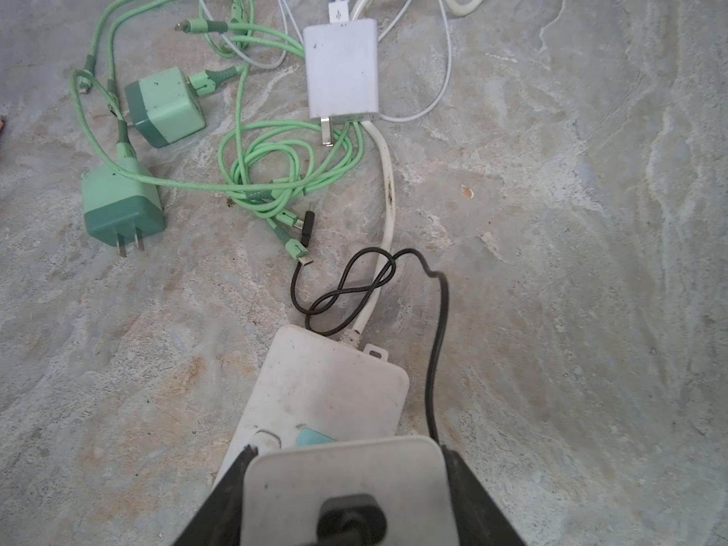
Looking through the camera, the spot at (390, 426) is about 154 mm away.
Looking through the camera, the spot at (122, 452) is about 176 mm away.
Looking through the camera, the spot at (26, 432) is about 180 mm away.
